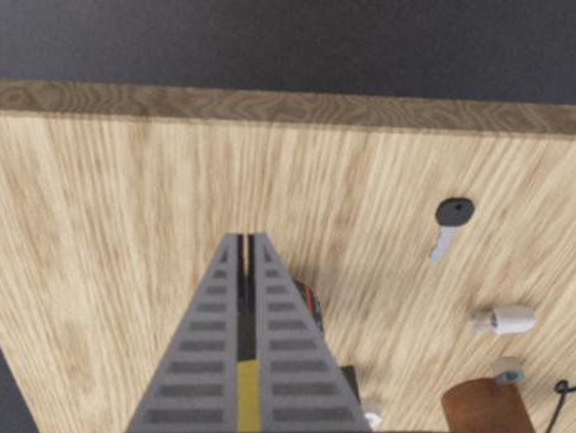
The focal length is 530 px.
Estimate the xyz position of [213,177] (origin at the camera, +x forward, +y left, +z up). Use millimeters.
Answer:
(258, 37, 19)

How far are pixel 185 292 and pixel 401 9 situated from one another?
26.92 inches

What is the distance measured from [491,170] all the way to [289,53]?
66.6cm

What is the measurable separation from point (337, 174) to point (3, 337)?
248 mm

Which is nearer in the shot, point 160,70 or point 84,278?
point 84,278

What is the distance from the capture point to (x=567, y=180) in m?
0.28

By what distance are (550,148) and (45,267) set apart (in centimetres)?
27.1

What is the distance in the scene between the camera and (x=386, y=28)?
0.86 m

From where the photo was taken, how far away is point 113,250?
0.950 ft

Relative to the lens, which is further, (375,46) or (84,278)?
(375,46)

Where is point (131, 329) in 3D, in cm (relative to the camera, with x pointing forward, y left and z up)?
(34.4, 10.3, -7.4)

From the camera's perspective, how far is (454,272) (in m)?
0.32

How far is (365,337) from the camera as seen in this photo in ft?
1.20

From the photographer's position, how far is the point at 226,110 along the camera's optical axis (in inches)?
9.57

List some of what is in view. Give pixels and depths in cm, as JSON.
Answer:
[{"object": "nut", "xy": [507, 369], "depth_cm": 38.8}, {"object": "plug", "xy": [502, 319], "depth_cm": 34.1}, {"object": "cylinder", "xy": [494, 416], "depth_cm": 39.5}, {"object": "key", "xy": [449, 222], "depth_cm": 28.7}]

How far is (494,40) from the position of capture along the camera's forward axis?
0.90 m

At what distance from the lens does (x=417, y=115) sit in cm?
25.7
